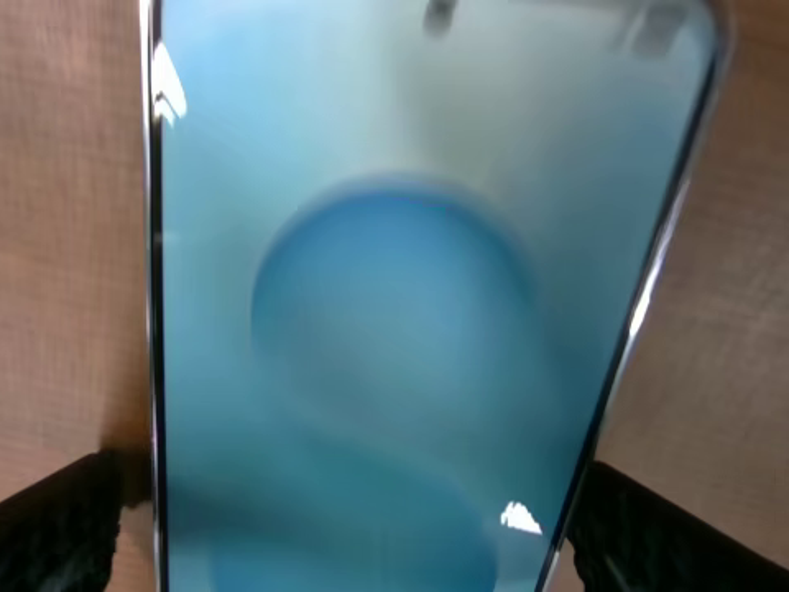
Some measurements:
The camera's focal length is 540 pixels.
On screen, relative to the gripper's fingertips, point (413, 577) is lower.
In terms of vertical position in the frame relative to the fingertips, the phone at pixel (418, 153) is further up.
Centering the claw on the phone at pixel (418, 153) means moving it 1.0 cm to the right and 5.8 cm up.
